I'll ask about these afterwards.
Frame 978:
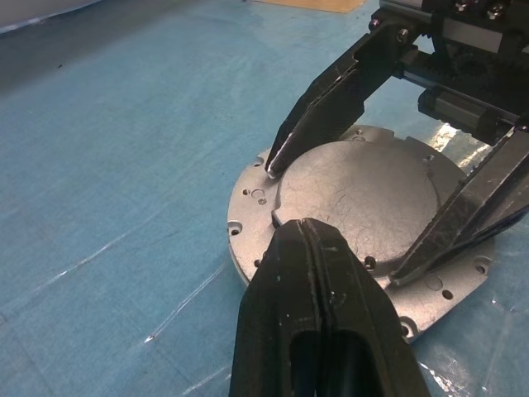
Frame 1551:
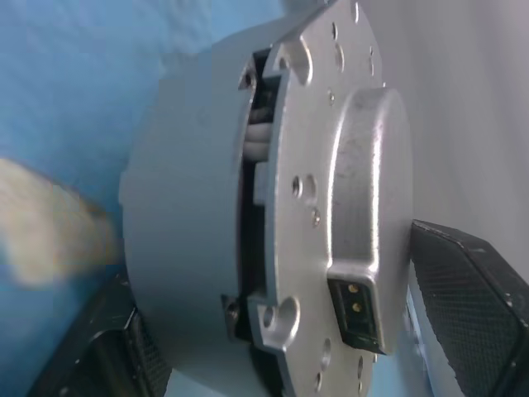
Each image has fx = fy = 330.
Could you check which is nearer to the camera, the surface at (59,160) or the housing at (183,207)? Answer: The housing at (183,207)
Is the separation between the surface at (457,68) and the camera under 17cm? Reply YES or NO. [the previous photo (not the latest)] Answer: YES
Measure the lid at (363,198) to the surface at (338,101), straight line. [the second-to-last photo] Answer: 4.5cm
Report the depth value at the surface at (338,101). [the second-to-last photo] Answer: 13.3cm
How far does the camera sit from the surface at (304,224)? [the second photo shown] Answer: 6.1cm
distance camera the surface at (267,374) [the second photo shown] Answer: 6.3cm
